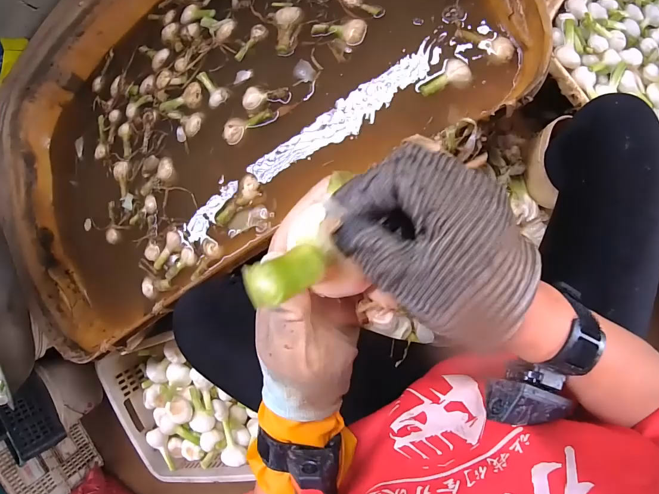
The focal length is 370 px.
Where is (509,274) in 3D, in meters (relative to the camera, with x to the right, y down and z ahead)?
(0.087, 0.014, 0.164)

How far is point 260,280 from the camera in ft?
0.541

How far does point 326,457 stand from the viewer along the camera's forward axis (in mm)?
232

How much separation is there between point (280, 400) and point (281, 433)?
0.037 m

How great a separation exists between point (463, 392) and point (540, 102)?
780mm

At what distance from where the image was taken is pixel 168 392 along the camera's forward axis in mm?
717

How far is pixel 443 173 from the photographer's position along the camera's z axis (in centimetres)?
17.0

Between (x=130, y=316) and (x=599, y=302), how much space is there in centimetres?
84.8

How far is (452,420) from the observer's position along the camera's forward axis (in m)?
0.263

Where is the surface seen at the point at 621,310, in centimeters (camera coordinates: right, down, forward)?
(30.4, 7.0, 29.4)

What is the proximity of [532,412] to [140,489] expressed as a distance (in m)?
1.594

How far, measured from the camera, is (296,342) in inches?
8.85

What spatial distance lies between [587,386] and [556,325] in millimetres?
77

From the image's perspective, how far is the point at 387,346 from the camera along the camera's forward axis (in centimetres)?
45.8

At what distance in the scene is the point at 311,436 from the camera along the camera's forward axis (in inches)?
10.17

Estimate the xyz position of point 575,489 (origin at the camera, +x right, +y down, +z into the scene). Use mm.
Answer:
(133, 144, 142)

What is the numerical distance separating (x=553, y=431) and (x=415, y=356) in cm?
25.1

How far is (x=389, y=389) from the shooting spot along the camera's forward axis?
0.412m
